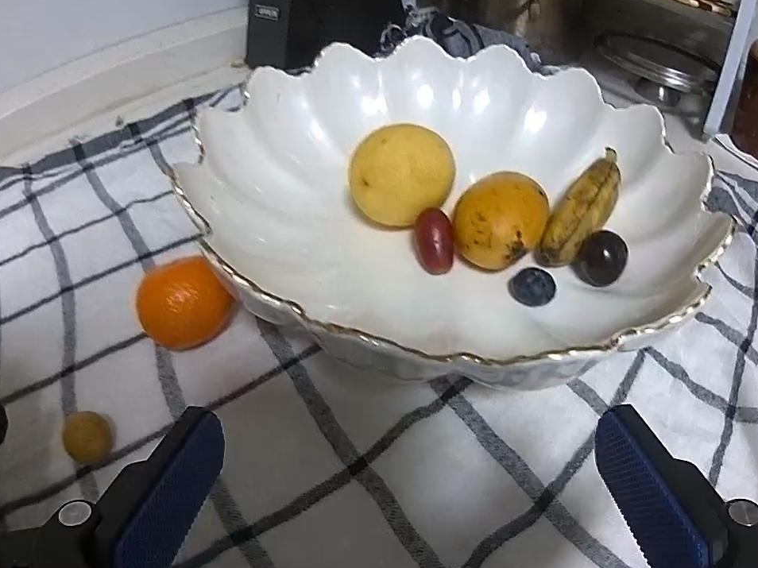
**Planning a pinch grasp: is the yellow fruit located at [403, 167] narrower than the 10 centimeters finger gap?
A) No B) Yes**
B) Yes

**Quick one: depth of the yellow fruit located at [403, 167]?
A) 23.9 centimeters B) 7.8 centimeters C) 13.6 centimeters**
A) 23.9 centimeters

